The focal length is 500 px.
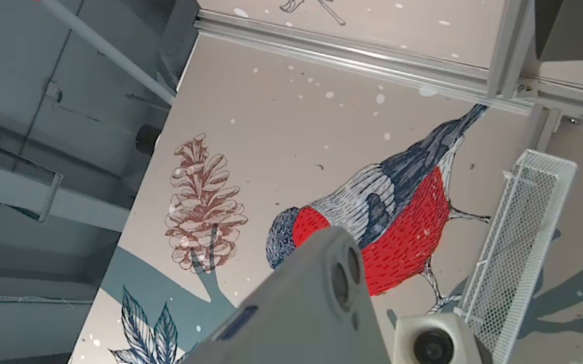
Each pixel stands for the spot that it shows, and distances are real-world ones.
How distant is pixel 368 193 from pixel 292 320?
0.721m

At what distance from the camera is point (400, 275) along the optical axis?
0.834 m

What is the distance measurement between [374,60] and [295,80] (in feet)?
0.441

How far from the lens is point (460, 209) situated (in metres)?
0.833

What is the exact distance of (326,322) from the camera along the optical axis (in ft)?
0.584

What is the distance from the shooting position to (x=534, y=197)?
0.744 metres

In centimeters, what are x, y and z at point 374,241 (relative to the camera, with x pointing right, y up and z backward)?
(11.5, -8.3, -85.2)

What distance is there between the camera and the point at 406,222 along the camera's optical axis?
33.33 inches

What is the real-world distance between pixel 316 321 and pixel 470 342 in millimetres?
144

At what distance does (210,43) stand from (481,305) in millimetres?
609

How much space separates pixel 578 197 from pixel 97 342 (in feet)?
2.624

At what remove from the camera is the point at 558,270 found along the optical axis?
798mm

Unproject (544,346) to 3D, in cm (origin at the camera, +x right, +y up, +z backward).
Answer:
(31.1, -19.6, -78.4)

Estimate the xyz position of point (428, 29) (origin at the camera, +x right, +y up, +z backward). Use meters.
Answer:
(0.182, 0.206, -0.776)

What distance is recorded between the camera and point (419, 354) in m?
0.287

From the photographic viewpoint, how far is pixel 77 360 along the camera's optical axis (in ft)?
3.030

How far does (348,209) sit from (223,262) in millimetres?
229

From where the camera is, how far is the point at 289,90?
925 millimetres
